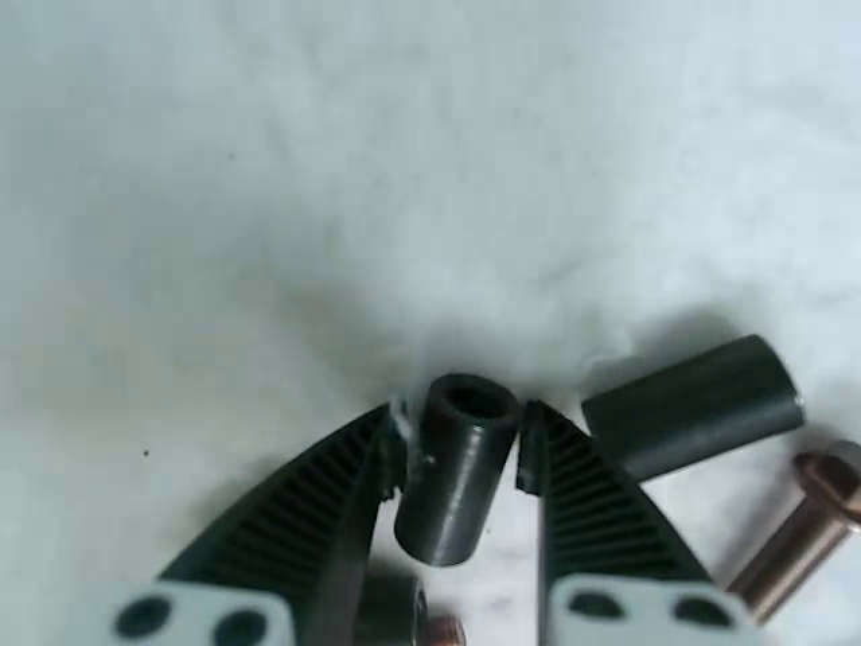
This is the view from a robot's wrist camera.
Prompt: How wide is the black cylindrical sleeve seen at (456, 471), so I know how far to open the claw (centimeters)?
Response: 1.8 cm.

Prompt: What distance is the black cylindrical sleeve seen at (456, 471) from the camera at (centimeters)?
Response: 11.3 cm.

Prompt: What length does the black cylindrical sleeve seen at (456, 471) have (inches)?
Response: 1.5 in.

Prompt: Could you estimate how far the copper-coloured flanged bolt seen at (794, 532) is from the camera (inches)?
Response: 4.8 in.

